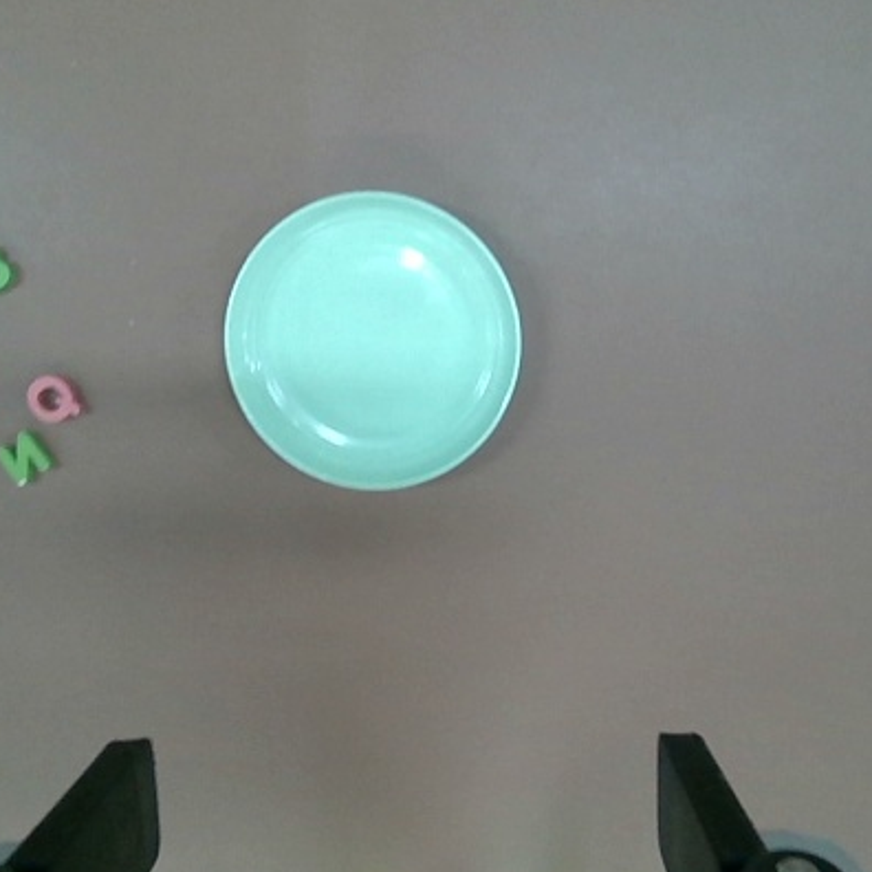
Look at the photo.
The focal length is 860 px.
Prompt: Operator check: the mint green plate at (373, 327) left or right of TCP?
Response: Left.

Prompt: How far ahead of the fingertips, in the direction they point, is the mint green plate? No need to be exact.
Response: 44 centimeters.

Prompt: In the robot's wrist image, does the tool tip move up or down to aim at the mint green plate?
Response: Up.

